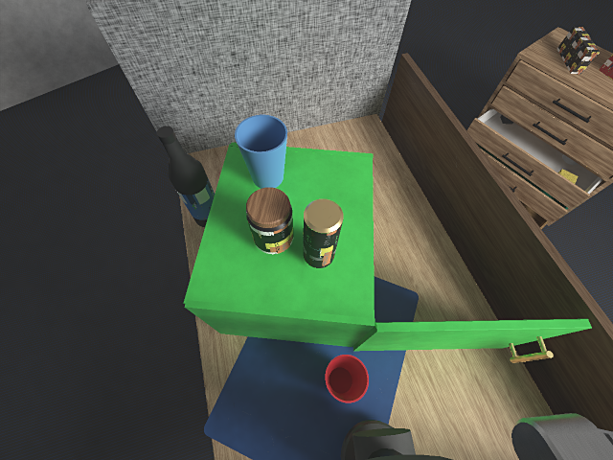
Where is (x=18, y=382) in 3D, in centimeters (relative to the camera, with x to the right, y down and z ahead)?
(-113.7, 60.3, 120.3)

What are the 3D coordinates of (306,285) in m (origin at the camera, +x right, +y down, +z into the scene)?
(-0.001, 0.089, 0.493)

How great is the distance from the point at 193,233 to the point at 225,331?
28.9cm

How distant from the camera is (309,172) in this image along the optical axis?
0.60 meters

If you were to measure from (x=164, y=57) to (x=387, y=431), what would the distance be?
34.24 inches

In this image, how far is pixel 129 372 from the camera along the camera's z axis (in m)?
1.23

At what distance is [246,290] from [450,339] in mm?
373

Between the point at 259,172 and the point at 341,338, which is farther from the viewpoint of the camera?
the point at 341,338

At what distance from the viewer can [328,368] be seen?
0.55m

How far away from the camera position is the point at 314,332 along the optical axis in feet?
1.82

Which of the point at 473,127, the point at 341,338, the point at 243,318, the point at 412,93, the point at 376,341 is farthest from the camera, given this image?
the point at 473,127

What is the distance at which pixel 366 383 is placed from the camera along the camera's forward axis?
0.55 metres

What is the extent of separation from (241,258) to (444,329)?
0.34 m

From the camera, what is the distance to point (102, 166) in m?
1.72

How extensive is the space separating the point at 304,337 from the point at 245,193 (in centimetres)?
31.4

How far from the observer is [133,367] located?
123.5cm

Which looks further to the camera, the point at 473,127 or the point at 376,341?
the point at 473,127

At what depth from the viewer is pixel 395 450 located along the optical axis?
454mm

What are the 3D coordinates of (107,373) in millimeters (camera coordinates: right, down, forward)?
(-798, 575, 1224)

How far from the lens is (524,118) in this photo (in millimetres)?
1369

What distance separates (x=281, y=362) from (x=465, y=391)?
0.39 m

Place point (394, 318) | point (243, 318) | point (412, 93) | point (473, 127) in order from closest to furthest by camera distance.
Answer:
point (243, 318)
point (394, 318)
point (412, 93)
point (473, 127)
